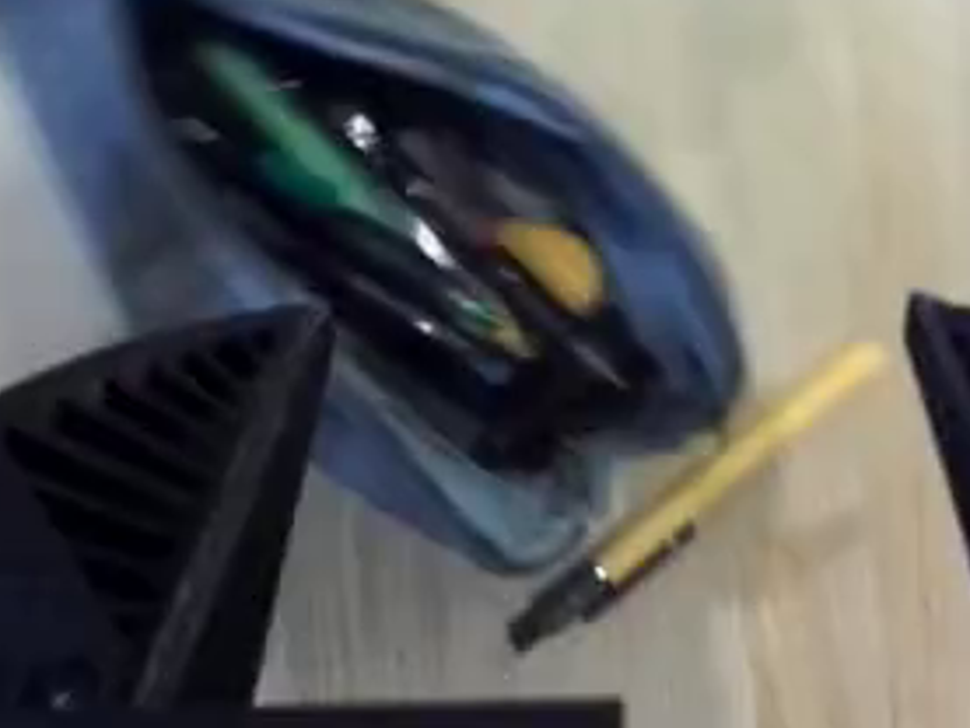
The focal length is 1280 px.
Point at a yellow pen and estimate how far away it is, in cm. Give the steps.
Pixel: (653, 537)
Endpoints: (514, 648), (882, 350)
Size in pixels = sqrt((882 - 514)^2 + (648 - 350)^2) = 474 px
Physical size: about 14.6 cm
Distance from the camera = focal length * physical size / size in pixels = 1280 * 14.6 / 474 = 39.4 cm
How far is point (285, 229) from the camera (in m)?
0.336
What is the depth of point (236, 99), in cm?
33.0
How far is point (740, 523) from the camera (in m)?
0.402
